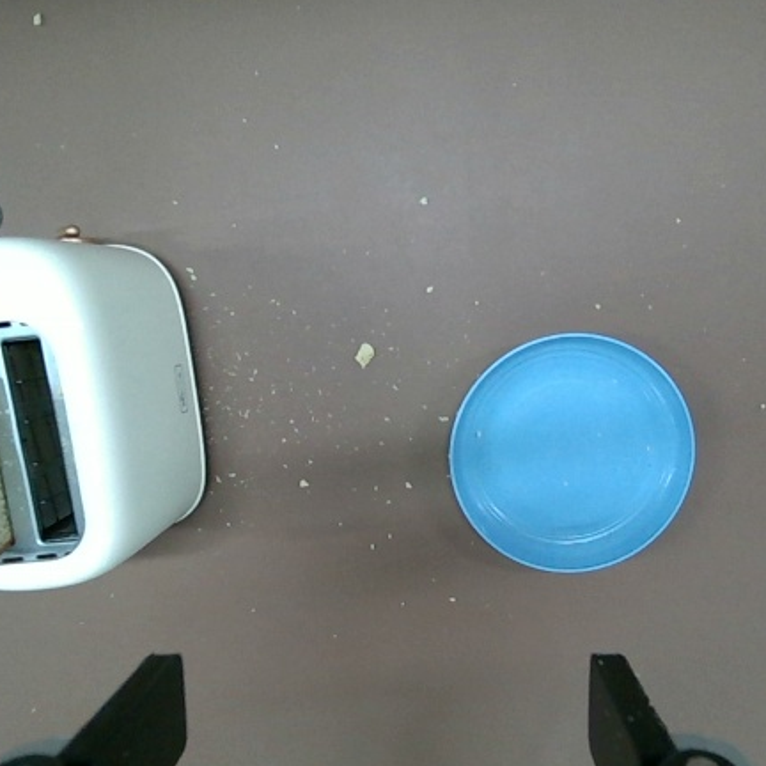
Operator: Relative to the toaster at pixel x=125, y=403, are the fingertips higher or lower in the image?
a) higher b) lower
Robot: b) lower
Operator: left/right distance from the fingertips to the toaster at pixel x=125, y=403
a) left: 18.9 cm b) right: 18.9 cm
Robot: a) left: 18.9 cm
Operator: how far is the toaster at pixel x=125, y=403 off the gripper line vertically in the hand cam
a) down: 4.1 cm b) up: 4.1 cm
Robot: b) up: 4.1 cm
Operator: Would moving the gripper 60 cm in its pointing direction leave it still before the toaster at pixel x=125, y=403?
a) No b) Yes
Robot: a) No
